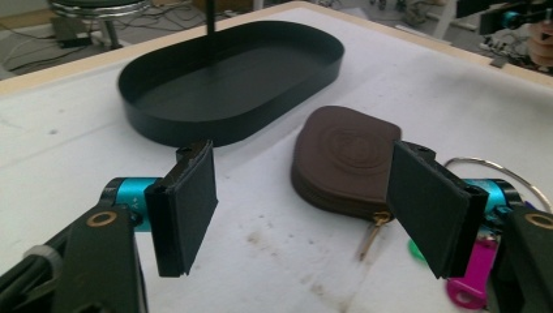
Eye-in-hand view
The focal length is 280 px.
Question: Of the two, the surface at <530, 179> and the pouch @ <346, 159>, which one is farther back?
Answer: the surface at <530, 179>

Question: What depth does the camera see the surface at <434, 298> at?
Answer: 17.4 cm

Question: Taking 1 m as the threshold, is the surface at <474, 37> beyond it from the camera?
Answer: yep

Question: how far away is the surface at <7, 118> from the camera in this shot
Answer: 25.9 cm

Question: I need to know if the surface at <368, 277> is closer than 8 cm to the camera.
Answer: nope

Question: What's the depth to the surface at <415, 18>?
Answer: 259.8 cm

